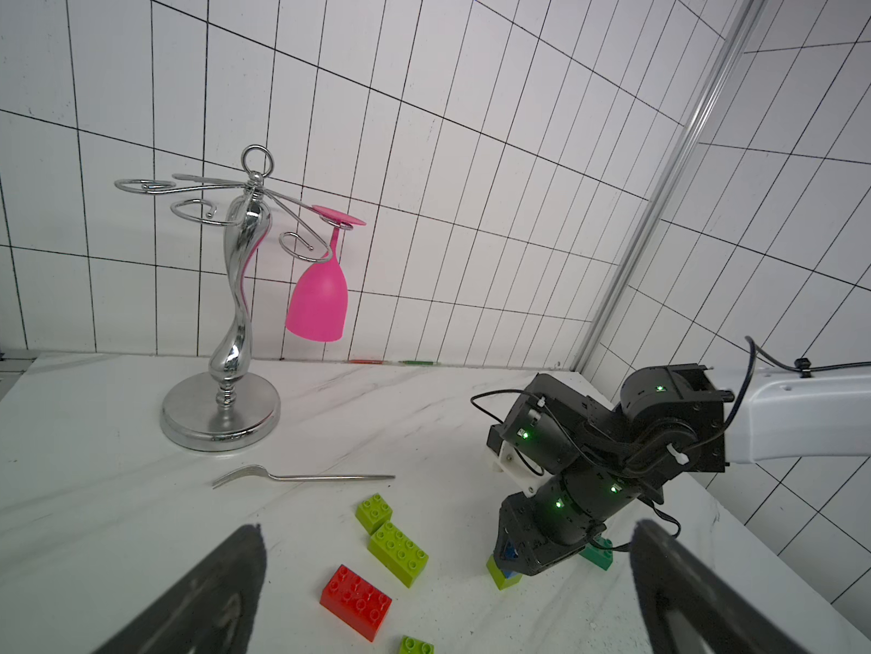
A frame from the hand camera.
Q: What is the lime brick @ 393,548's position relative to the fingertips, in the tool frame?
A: Left 5.0 cm, down 30.1 cm, forward 19.9 cm.
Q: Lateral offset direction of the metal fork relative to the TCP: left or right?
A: Left.
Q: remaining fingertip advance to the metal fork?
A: Around 26.7 cm.
